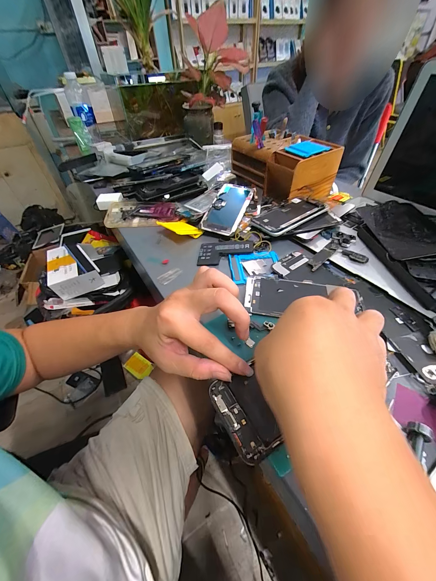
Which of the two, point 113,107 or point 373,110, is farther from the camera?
point 113,107

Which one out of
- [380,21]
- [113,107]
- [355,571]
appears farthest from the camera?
[113,107]

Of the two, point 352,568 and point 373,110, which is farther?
point 373,110

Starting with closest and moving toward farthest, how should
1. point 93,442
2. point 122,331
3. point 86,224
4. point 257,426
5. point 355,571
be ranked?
point 355,571 < point 257,426 < point 122,331 < point 93,442 < point 86,224

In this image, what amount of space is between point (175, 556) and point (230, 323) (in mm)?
385

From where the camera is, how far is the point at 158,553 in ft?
1.11

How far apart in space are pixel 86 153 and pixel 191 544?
1.19 m

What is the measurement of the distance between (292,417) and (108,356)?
0.31 meters

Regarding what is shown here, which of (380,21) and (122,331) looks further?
(380,21)

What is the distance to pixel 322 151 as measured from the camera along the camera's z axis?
17.62 inches

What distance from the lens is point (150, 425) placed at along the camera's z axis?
414 millimetres

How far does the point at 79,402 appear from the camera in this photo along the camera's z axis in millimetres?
953

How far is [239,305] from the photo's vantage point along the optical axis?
226 mm

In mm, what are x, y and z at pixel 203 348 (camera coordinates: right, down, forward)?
(-15, 57, 227)

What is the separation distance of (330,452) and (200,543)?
87.8 cm

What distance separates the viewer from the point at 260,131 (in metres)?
0.46

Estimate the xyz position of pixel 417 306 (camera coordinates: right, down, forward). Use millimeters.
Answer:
(262, 20, 304)

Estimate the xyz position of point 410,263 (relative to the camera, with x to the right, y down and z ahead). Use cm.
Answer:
(28.0, -4.0, 33.4)

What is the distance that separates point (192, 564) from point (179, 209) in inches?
36.79

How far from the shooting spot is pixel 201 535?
680 mm

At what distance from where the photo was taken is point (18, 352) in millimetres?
331

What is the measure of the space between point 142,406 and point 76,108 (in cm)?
90.3

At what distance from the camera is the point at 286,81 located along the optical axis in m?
0.67
